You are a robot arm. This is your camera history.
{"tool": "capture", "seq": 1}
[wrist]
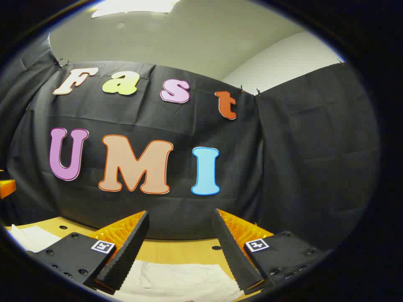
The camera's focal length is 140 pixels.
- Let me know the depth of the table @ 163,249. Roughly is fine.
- About 44 cm.
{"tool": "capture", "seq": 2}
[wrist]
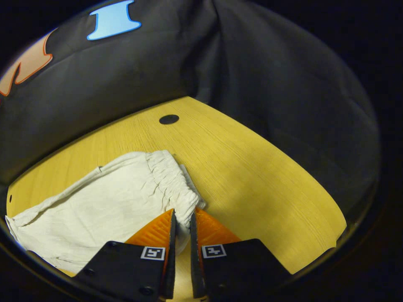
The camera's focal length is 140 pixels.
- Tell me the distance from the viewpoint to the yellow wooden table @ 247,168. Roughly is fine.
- About 20 cm.
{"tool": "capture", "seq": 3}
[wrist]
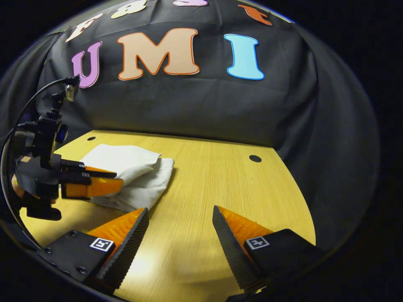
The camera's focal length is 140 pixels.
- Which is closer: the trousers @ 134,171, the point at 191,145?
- The trousers @ 134,171.
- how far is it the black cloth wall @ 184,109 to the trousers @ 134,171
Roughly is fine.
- About 38 cm.
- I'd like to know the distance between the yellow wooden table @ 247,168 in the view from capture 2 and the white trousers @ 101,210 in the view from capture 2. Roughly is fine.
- About 22 cm.
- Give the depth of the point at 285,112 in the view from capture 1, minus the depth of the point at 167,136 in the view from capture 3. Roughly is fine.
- 22 cm.
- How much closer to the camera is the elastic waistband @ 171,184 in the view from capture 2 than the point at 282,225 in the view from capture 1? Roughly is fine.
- 49 cm.
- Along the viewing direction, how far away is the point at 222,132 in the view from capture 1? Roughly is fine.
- About 79 cm.
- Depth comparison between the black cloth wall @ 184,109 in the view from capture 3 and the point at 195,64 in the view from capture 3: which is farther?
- The black cloth wall @ 184,109 in the view from capture 3.
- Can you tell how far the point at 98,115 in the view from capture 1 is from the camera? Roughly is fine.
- About 46 cm.
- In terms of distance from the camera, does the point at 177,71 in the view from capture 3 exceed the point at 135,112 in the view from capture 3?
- No.
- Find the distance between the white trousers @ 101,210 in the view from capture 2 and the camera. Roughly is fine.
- About 12 cm.
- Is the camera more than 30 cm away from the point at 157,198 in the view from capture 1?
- Yes.
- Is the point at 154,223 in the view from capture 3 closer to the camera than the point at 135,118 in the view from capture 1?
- Yes.
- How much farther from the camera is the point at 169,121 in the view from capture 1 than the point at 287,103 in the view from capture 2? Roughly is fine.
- 20 cm.
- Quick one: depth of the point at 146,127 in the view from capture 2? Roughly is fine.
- About 29 cm.
